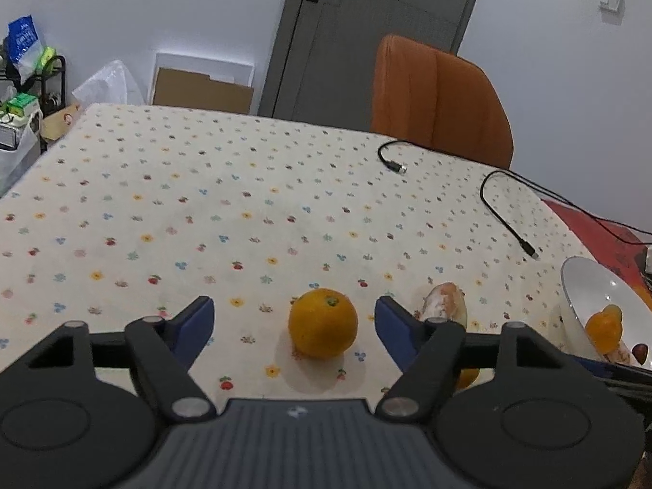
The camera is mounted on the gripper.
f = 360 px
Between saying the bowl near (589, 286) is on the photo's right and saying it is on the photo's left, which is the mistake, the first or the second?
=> the second
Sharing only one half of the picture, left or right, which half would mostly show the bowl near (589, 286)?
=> right
